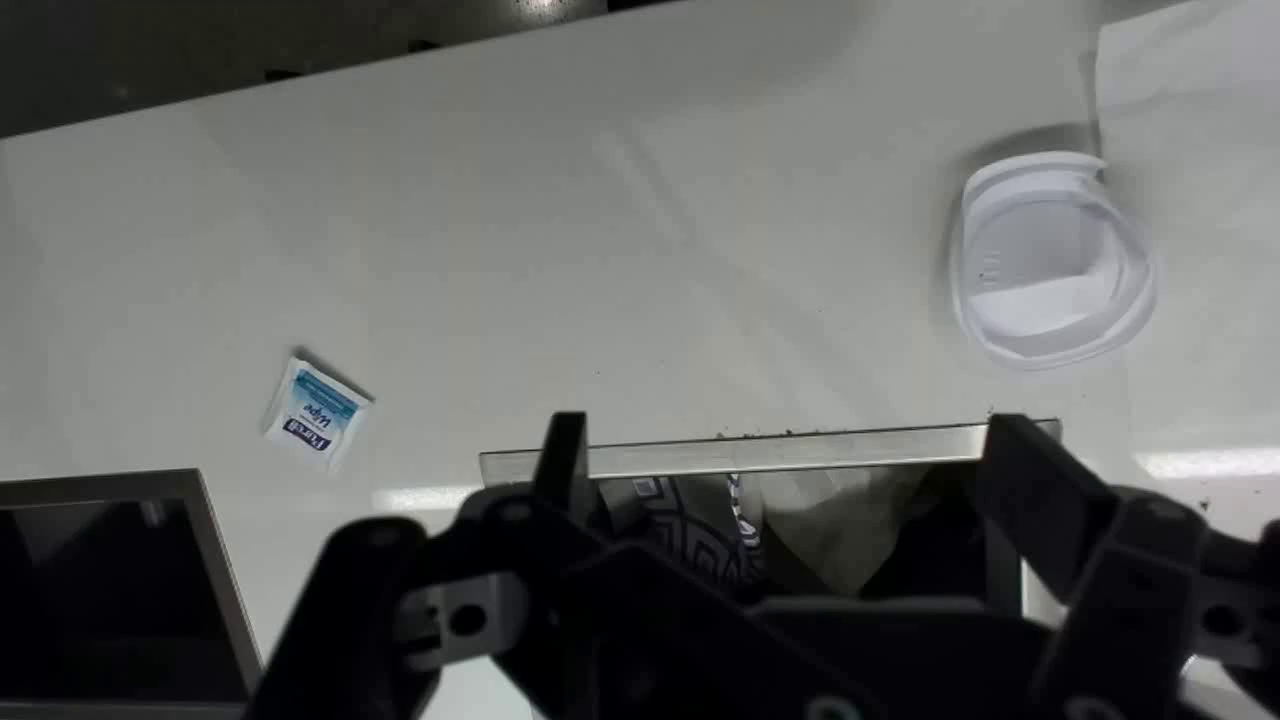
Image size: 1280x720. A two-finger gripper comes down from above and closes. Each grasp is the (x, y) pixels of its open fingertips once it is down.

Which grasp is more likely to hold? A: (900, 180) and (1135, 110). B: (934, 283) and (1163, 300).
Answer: B

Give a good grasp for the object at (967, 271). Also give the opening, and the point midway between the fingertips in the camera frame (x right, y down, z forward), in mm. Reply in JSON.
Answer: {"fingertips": [[933, 294], [1164, 245]], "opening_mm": 89, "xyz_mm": [170, -39, 312]}

